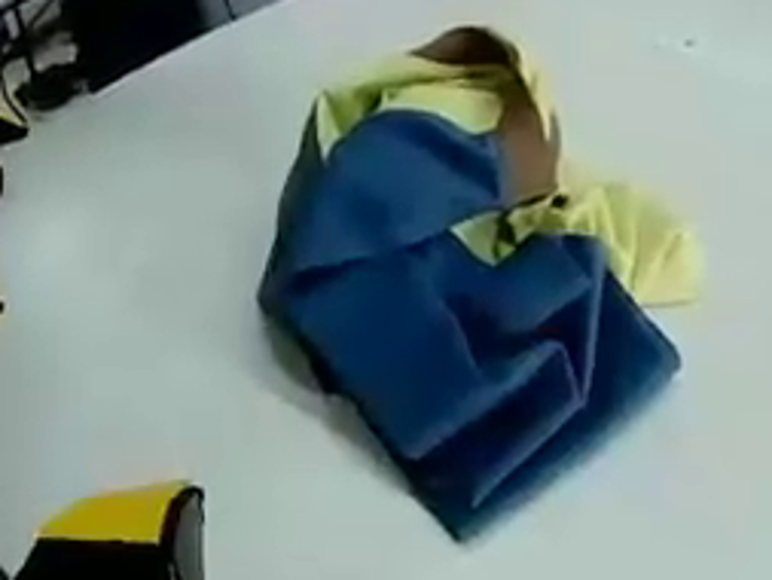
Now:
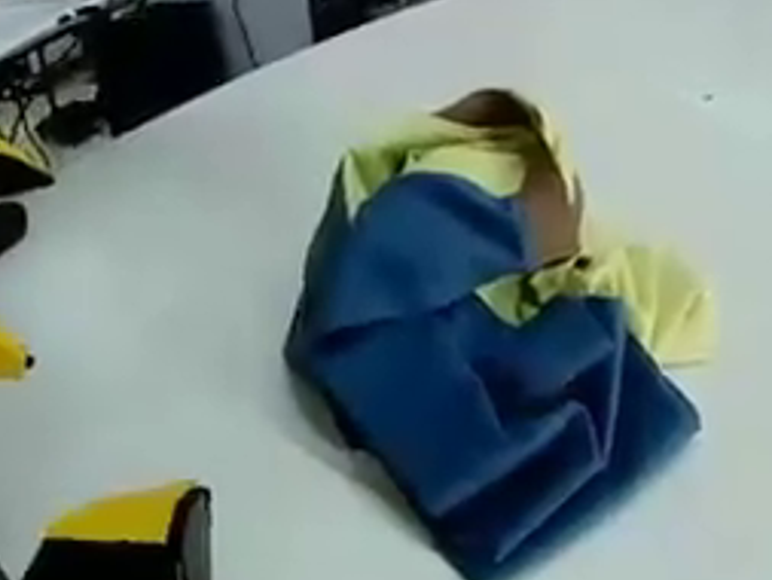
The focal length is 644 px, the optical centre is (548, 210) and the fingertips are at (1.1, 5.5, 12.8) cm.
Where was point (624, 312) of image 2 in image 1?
[602, 251]
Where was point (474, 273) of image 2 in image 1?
[449, 211]
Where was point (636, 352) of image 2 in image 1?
[614, 291]
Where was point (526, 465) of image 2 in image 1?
[503, 405]
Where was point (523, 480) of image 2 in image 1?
[500, 421]
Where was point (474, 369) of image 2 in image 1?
[449, 306]
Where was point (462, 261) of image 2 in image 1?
[437, 199]
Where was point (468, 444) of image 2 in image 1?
[444, 384]
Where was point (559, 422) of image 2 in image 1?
[536, 361]
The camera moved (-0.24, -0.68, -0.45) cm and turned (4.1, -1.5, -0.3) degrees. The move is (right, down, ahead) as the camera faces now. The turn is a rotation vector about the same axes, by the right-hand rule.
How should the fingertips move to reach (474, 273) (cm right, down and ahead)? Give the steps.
In image 1: (449, 211)
Lens distortion: small
With the camera's turn undone = (449, 211) rotated by (-4.1, 1.5, 0.3) degrees = (466, 257)
Parallax in y = 257 - 273 = -16 px
Pixels from centre = 257 - 210 = 47 px
Depth = (focal length × move down - pixels from centre × move ahead) / parallax = (644 × (-0.68) - 47 × (-0.45)) / (-16) = (-437.92 - (-21.15)) / (-16) = -416.77 / (-16) = 26.0 cm
Right of the camera = (x - centre x) × depth / focal length = (474 - 548) × 26.0 / 644 = -3.0 cm
Down from the camera = (y - centre y) × depth / focal length = (273 - 210) × 26.0 / 644 = 2.5 cm
From the fingertips = (right, down, depth) - fingertips = (-3.0, 2.5, 26.0) - (1.1, 5.5, 12.8) = (-4.1, -3.0, 13.2) cm
Between the fingers? no
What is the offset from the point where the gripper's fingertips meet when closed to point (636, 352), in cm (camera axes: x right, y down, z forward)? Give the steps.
In image 1: (614, 291)
Lens distortion: too large to triangulate
Depth ≈ 25.4 cm
Right of the camera = (x - centre x) × depth / focal length = (636 - 548) × 25.4 / 644 = 3.5 cm
Down from the camera = (y - centre y) × depth / focal length = (352 - 210) × 25.4 / 644 = 5.6 cm
From the fingertips = (right, down, depth) - fingertips = (3.5, 5.6, 25.4) - (1.1, 5.5, 12.8) = (2.4, 0.1, 12.6) cm
Between the fingers? no
